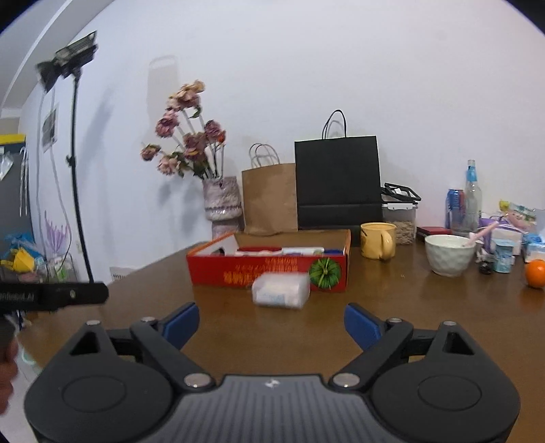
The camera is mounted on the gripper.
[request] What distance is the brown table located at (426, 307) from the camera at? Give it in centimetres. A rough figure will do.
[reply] 34
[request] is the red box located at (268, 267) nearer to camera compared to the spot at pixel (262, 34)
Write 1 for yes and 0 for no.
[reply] 1
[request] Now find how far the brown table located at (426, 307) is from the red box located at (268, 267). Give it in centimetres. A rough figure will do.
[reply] 28
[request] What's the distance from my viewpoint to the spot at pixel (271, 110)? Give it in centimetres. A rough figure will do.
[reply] 81
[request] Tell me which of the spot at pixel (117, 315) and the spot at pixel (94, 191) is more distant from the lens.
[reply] spot at pixel (94, 191)
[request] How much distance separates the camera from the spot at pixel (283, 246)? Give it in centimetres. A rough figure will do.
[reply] 68
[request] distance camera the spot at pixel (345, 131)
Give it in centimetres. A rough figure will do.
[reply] 75
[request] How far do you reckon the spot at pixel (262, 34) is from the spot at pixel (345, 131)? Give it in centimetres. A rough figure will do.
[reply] 52
